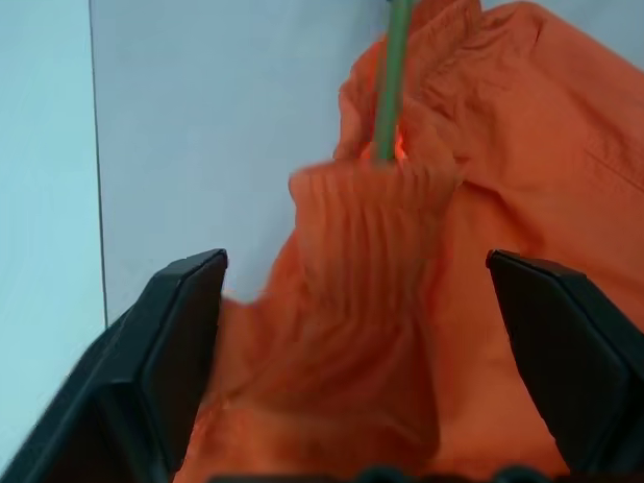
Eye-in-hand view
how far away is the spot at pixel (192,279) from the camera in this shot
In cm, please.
8.0 centimeters
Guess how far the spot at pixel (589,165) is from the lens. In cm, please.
19.9 centimeters
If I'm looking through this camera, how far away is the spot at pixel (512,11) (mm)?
224 millimeters
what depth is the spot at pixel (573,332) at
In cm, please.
7.2 centimeters
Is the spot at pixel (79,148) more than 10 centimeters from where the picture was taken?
Yes
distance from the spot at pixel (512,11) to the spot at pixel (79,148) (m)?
0.325 meters
